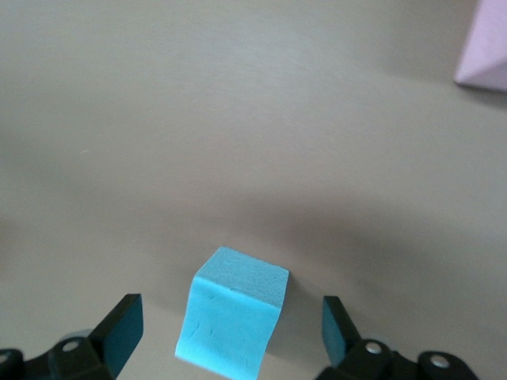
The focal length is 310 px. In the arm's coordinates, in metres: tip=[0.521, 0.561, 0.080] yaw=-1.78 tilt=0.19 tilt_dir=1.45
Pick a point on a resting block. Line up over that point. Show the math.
Resting block: pixel (236, 296)
Spot straight below the gripper: (262, 249)
Gap right in the image ≈ -0.007 m
Gap up in the image ≈ -0.013 m
Image right, in the arm's axes = (cos(yaw), sin(yaw)) = (cos(-1.78), sin(-1.78)) = (-0.208, -0.978)
Image up, in the arm's axes = (-sin(yaw), cos(yaw)) = (0.978, -0.208)
Move = gap right × image right + gap up × image up = -0.007 × (-0.208, -0.978) + (-0.013) × (0.978, -0.208) = (-0.011, 0.010) m
Goal = tip + move = (0.521, 0.561) + (-0.011, 0.010) = (0.510, 0.571) m
Distance to move = √((-0.011)² + 0.010²) = 0.015 m
Lined up to begin with (within 0.02 m)? 0.015 < 0.02, so yes
